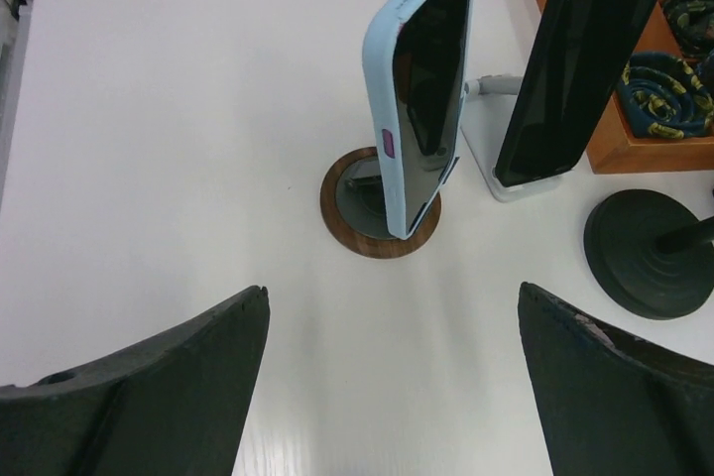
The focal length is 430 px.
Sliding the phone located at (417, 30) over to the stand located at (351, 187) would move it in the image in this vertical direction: down.
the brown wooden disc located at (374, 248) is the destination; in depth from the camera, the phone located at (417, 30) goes farther
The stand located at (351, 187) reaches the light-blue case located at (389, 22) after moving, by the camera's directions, 3.1 centimeters to the right, 3.3 centimeters up and 17.7 centimeters back.
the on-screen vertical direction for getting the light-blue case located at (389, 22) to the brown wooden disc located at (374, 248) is down
